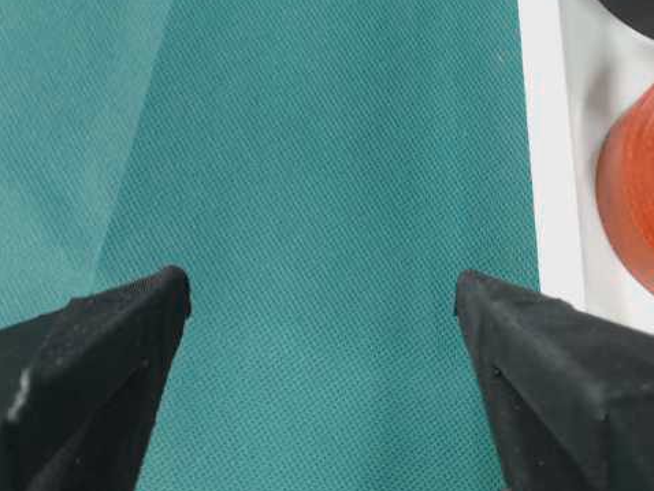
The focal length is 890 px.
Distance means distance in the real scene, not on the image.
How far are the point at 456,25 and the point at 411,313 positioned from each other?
9.1 cm

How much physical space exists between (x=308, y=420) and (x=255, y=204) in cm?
6.2

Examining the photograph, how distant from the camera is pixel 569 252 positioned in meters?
0.21

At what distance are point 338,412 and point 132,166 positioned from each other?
89 millimetres

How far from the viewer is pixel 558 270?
0.21 m

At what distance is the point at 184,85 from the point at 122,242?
5.0 centimetres

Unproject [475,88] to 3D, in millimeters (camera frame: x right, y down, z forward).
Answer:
(44, -47, 265)

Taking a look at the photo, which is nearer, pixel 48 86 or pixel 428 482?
pixel 428 482

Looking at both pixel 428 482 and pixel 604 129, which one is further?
pixel 604 129

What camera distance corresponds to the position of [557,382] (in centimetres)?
11.0

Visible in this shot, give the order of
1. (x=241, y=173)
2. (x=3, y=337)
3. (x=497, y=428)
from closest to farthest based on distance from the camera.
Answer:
(x=3, y=337) → (x=497, y=428) → (x=241, y=173)

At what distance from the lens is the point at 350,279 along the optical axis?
9.70 inches

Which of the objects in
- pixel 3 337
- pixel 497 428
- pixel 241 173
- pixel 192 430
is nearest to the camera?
pixel 3 337

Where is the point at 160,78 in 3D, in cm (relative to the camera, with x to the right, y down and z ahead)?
(-4.8, -4.8, 25.8)

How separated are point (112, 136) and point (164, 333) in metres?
0.12

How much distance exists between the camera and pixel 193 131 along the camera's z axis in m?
0.25

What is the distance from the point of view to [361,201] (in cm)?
25.3

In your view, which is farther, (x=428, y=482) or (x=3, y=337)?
(x=428, y=482)

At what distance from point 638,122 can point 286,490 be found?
138mm

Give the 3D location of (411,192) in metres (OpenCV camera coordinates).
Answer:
(0.024, -0.015, 0.255)

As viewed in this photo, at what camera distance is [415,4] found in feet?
0.89

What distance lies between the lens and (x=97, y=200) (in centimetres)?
24.6

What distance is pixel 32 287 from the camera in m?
0.24
